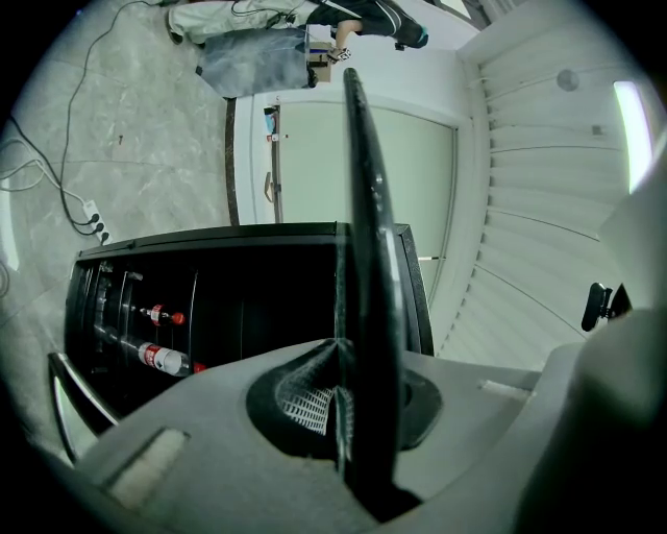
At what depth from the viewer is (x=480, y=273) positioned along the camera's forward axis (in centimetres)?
155.8

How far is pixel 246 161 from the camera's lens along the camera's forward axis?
115.9cm

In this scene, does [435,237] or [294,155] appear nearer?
[294,155]

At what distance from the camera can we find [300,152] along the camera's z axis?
4.396 ft

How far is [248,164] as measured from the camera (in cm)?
117.4

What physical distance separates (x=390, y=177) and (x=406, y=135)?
542 mm

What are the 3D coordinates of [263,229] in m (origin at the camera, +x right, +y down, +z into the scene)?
(-0.090, -0.042, 0.184)

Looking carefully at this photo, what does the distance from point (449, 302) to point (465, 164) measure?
70.62 inches

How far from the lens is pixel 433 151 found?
4.615 feet

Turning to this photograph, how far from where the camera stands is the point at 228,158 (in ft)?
3.642

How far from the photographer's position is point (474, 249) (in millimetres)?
1591

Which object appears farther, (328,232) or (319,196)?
(319,196)

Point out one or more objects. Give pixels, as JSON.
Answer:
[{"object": "dark shelf", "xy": [297, 282]}]

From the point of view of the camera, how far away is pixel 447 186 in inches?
61.41

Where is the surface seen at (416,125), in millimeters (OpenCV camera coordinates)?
(893, -1529, 1290)

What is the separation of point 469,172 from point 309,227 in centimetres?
220.9

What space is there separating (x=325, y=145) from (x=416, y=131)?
102.9 cm

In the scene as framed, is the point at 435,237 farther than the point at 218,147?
Yes
